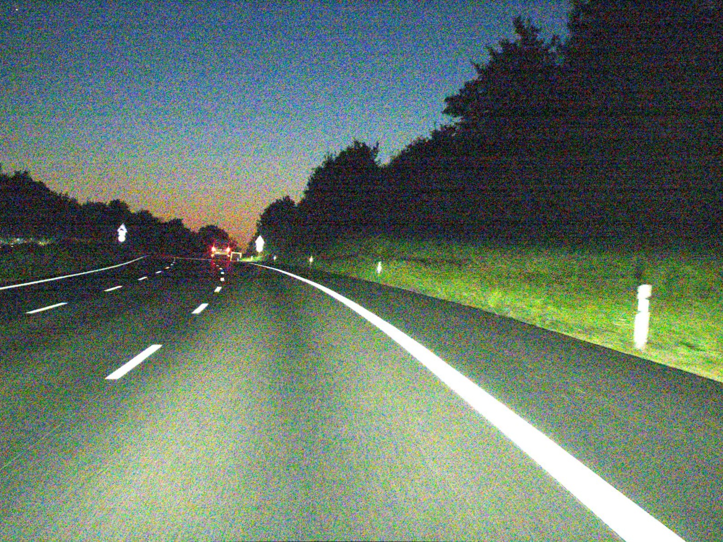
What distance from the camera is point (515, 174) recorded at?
63.5 meters

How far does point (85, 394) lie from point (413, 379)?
400 centimetres

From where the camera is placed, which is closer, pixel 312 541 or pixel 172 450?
pixel 312 541

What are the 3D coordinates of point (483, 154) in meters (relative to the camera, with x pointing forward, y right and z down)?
(73.37, 5.78, -5.47)

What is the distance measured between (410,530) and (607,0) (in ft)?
164

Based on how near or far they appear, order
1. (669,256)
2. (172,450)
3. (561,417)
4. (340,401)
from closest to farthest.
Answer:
(172,450) < (561,417) < (340,401) < (669,256)

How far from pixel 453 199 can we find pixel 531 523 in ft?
234

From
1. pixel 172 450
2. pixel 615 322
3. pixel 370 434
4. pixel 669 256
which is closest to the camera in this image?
pixel 172 450

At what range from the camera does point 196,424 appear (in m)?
13.3

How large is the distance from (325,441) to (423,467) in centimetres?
149

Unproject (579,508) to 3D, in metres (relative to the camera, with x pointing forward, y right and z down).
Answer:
(9.26, 1.30, 1.41)

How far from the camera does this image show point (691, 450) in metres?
11.8

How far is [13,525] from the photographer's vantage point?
8481mm

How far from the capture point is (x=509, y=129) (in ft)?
246

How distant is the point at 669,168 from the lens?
1490 inches

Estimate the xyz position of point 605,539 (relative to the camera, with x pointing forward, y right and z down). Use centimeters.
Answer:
(845, 133, 145)

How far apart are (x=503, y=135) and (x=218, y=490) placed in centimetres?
6535

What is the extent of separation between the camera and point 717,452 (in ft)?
38.0

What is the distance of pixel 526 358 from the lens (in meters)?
21.3

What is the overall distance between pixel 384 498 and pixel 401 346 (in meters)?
14.4

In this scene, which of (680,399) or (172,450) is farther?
(680,399)

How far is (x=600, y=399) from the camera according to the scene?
618 inches

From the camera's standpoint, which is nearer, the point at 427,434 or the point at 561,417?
the point at 427,434
